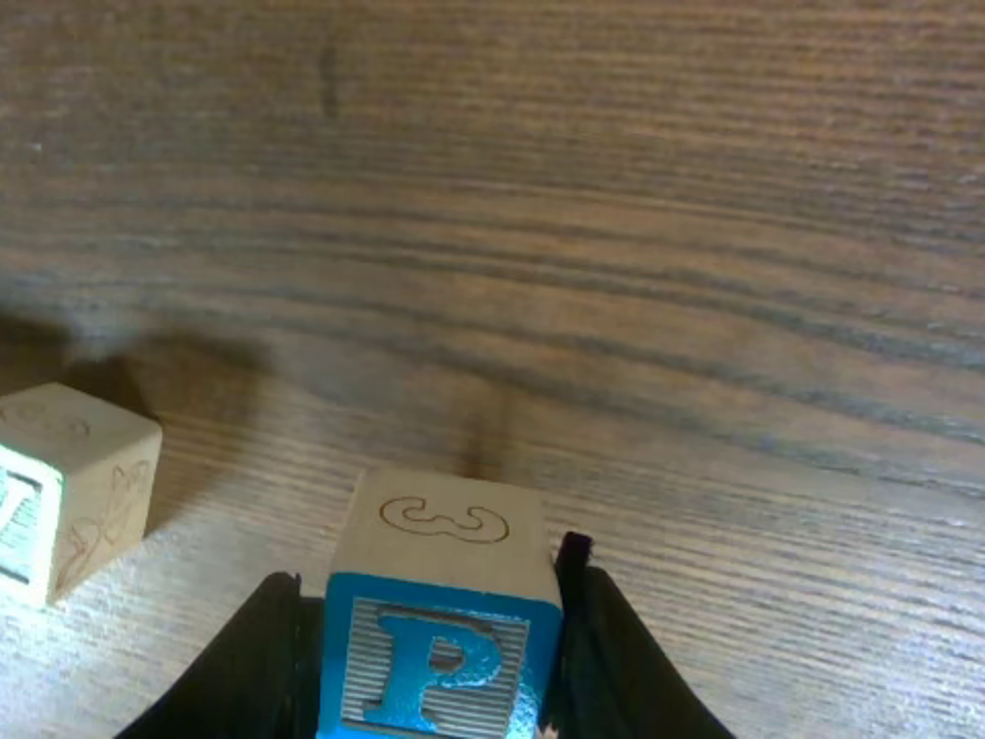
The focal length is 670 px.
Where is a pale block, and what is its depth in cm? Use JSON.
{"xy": [40, 460], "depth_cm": 11.8}
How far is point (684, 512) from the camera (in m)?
0.121
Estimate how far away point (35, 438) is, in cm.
12.4
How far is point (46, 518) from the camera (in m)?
0.119
